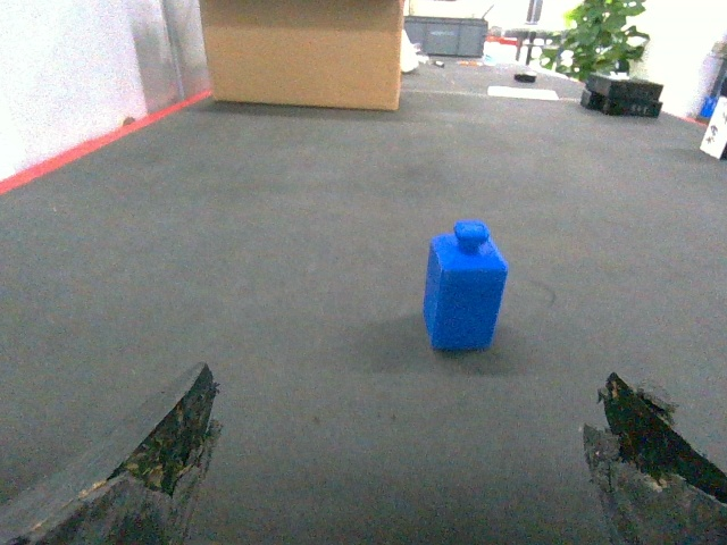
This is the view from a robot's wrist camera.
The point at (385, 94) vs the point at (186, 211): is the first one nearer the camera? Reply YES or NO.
NO
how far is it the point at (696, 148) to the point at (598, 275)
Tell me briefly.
Roughly 701mm in a straight line.
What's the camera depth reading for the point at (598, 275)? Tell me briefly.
Maybe 442mm.
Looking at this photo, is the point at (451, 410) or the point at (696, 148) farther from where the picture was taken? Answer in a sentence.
The point at (696, 148) is more distant.
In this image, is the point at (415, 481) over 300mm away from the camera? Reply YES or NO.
NO
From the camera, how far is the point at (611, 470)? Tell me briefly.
92mm or so.
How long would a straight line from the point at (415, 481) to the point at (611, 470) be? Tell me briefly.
About 180mm apart.
